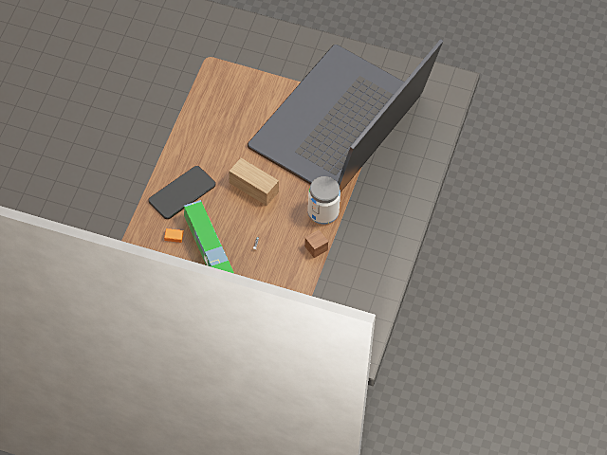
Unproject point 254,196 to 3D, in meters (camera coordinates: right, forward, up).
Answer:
(-0.108, 4.397, 0.068)

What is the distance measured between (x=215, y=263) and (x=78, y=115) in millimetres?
532

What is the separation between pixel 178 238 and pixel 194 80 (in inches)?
17.41

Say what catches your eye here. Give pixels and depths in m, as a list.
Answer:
- block (174, 235): 4.329 m
- cube (316, 244): 4.299 m

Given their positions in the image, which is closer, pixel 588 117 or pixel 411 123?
pixel 411 123

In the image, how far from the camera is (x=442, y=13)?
5.504 meters

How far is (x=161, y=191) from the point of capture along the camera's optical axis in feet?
14.425

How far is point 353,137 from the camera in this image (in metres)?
4.484

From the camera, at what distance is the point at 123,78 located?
15.009 feet

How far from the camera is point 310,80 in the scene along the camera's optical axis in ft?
14.994

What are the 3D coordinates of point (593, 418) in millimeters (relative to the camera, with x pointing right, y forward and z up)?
(704, 4832, -464)

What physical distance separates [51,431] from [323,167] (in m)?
0.877

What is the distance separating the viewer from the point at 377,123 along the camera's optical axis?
4274mm

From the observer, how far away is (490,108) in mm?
5331

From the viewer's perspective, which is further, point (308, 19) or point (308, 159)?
point (308, 19)

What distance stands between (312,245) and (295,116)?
367mm

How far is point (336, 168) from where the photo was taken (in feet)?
14.562
